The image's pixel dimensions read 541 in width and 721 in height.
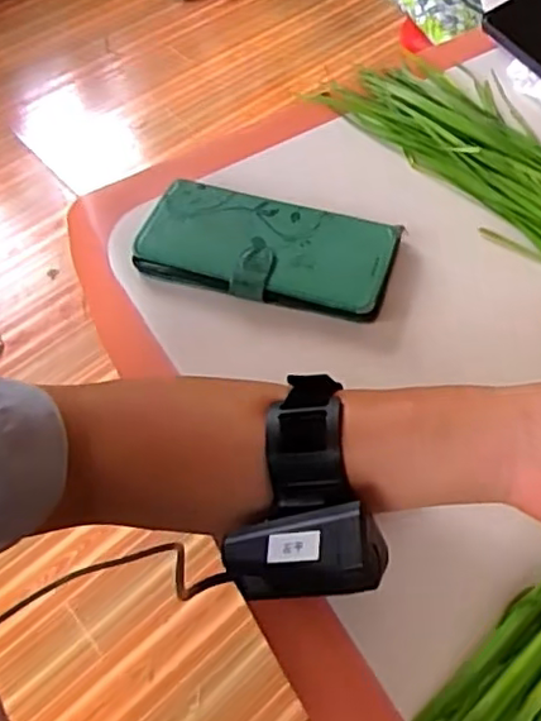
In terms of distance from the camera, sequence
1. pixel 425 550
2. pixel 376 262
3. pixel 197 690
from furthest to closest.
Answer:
pixel 197 690
pixel 376 262
pixel 425 550

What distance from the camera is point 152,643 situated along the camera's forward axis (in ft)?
3.506

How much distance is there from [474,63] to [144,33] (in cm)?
139.0

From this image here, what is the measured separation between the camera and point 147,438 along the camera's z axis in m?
0.380

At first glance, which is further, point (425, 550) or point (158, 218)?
point (158, 218)

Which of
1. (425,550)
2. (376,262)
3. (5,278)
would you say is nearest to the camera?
(425,550)

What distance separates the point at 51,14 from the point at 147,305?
5.569ft

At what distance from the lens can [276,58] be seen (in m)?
1.733

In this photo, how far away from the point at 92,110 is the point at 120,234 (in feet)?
4.416

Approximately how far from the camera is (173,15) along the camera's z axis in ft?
5.939

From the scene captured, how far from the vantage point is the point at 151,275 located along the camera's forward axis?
48.5 centimetres

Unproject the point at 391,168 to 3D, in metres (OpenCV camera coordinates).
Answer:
(0.088, -0.140, 0.528)

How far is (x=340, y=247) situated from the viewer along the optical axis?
0.469 metres

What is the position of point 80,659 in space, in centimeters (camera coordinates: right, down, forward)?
(-25.4, 40.1, 107.2)

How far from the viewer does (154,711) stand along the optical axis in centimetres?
102.0

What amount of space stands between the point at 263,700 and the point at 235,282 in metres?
0.750

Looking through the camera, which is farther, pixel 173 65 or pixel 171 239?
pixel 173 65

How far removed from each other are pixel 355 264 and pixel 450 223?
0.277 feet

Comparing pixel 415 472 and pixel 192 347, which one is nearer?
pixel 415 472

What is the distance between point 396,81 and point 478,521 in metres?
0.362

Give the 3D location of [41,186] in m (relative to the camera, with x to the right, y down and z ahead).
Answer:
(-0.474, -0.362, 1.558)

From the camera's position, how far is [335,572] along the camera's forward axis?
0.317 metres

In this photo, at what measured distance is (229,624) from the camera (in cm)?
107.9
